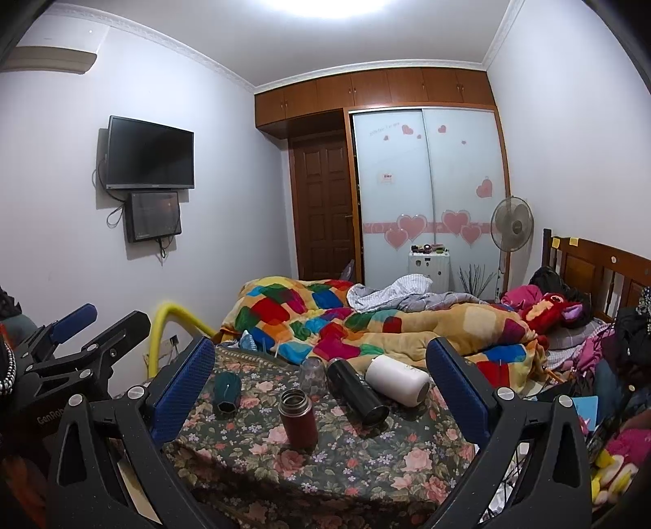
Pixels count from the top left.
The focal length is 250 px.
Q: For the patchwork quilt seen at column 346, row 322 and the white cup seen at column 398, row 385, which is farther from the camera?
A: the patchwork quilt
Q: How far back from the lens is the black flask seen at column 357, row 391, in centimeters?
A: roughly 47.2 cm
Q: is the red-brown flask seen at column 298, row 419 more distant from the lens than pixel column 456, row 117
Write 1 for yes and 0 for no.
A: 0
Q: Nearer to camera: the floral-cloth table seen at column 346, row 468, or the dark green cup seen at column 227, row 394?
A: the floral-cloth table
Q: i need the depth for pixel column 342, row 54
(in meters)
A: roughly 1.738 m
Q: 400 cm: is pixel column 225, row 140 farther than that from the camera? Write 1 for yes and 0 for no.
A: 0
